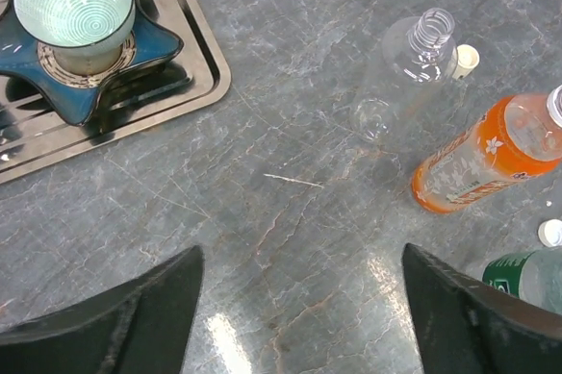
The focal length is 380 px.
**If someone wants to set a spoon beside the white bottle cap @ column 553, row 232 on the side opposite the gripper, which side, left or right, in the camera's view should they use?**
Right.

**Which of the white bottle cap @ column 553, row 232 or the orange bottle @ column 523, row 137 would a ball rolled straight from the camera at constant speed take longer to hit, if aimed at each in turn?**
The white bottle cap.

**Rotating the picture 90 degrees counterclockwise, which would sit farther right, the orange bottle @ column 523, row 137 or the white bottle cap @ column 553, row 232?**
The white bottle cap.

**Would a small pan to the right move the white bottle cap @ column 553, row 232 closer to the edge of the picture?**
No.

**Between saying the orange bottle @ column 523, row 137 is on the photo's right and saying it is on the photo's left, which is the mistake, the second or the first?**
The second.

